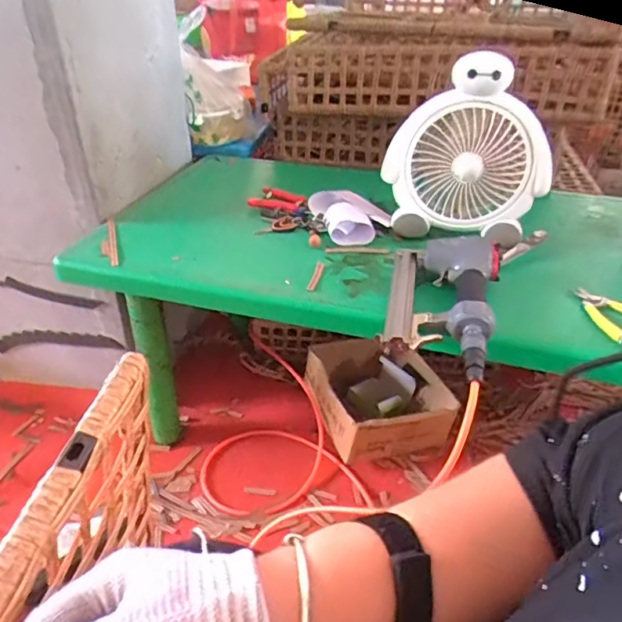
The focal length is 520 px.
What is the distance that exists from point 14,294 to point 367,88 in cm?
83.9

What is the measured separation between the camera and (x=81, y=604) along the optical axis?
0.24m

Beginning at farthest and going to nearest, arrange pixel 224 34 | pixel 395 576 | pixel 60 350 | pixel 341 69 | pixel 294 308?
pixel 224 34, pixel 60 350, pixel 341 69, pixel 294 308, pixel 395 576

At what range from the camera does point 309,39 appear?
104.0cm

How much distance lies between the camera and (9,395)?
1255 mm

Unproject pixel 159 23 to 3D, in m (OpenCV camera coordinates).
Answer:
(-0.299, -0.566, 1.022)

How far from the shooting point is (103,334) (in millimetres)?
1097

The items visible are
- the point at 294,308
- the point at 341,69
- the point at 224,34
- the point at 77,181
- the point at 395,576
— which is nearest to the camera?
the point at 395,576

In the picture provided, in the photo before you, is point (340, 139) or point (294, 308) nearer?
point (294, 308)

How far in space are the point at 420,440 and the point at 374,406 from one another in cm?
12.2

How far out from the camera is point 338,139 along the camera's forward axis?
43.70 inches

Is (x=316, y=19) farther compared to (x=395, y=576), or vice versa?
(x=316, y=19)

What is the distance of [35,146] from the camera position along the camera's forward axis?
0.89m

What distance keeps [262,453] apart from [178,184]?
1.873 ft

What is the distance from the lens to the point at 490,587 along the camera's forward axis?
0.28 metres

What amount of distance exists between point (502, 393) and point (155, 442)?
2.517ft

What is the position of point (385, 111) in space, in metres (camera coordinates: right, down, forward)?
(0.148, -0.394, 1.026)

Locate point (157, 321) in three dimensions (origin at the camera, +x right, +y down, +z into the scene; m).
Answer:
(-0.280, 0.019, 0.943)

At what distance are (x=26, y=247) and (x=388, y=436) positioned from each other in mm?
801

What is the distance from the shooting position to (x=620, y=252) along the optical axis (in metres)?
0.82

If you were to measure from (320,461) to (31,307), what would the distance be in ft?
2.26

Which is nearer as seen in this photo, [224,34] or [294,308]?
[294,308]

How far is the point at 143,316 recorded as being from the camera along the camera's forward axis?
3.011 ft
